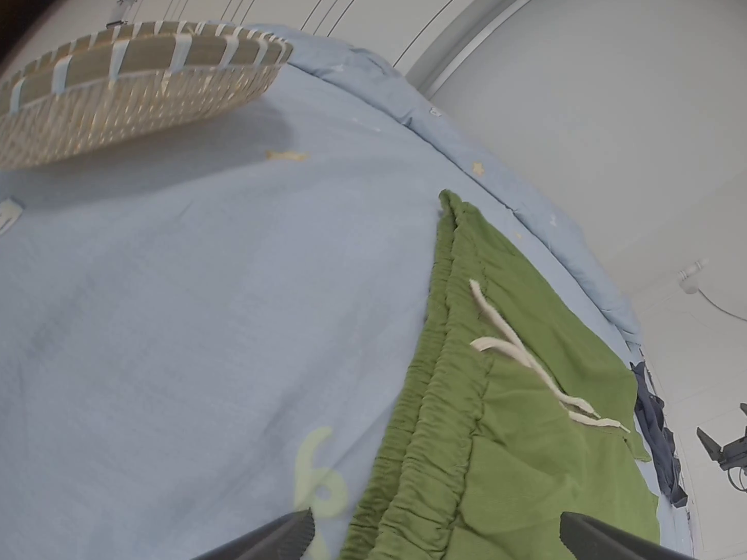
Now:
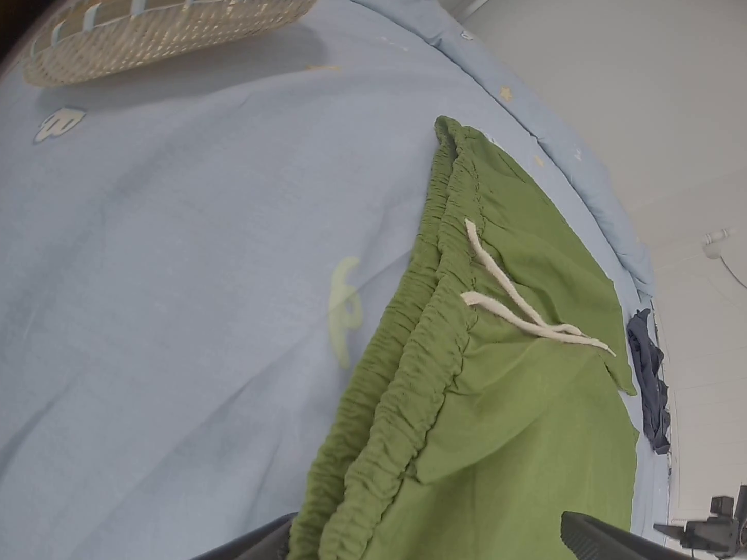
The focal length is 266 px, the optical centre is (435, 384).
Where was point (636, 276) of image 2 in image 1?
[623, 328]
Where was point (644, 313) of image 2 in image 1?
[639, 367]
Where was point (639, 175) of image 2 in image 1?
[607, 226]
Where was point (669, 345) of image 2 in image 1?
[665, 388]
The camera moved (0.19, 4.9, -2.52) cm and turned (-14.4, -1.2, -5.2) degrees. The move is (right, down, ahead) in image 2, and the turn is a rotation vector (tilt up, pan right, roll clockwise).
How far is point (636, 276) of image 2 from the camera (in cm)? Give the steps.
In image 1: (623, 328)
Lens distortion: too large to triangulate
Estimated depth ≈ 76.3 cm
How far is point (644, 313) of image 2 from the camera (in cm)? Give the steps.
In image 1: (639, 367)
Lens distortion: too large to triangulate
Estimated depth ≈ 57.2 cm
